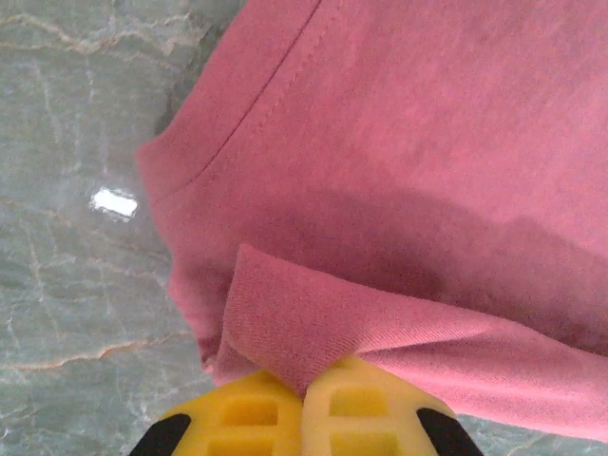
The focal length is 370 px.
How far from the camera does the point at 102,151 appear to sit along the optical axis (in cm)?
11.7

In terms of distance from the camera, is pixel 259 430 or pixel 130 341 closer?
pixel 259 430

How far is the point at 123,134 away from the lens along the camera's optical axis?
0.378 feet

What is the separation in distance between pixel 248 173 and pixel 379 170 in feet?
0.146

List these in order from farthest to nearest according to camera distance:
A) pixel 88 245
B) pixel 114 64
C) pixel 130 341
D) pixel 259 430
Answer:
pixel 130 341 > pixel 88 245 > pixel 114 64 > pixel 259 430

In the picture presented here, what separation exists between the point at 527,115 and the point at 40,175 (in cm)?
16.2

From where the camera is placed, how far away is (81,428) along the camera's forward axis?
0.177 metres

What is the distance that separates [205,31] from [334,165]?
0.181ft

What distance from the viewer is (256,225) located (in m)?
0.127

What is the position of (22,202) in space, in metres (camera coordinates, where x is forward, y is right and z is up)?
(0.121, -0.091, 0.009)

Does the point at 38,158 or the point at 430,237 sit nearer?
the point at 38,158

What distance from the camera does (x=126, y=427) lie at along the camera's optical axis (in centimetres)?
18.1

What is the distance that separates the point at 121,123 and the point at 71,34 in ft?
0.084

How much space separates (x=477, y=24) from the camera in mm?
112

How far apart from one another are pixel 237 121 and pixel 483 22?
0.263 ft

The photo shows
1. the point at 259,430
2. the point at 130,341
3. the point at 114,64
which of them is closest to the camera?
the point at 259,430

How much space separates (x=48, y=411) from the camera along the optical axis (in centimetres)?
16.9

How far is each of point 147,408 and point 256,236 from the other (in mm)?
112

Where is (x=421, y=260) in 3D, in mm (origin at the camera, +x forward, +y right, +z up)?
(144, 47, -12)

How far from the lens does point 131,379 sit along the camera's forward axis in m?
0.166

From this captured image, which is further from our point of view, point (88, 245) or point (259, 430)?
point (88, 245)

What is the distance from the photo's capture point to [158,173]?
120 millimetres

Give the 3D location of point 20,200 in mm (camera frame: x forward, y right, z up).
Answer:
(121, -91, 9)
